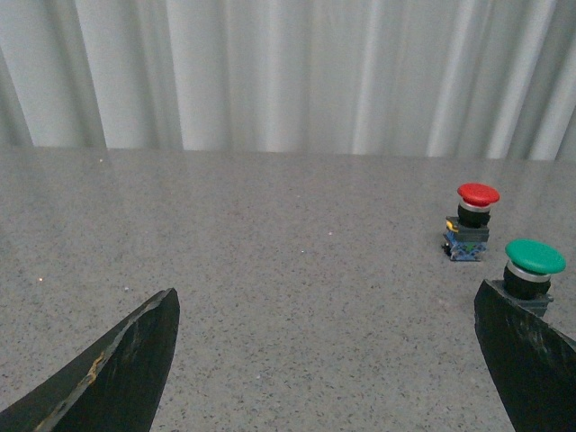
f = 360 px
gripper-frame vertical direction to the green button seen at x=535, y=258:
Down.
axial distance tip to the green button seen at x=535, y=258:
0.133 m.
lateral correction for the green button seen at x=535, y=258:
Right.
